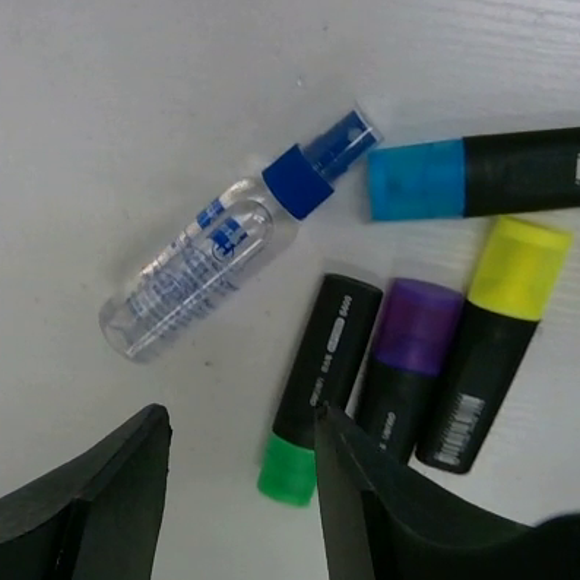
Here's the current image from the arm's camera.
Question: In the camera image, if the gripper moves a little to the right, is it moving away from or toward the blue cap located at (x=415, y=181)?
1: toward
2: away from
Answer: 1

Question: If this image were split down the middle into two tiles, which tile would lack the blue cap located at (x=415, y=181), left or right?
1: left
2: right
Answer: 1

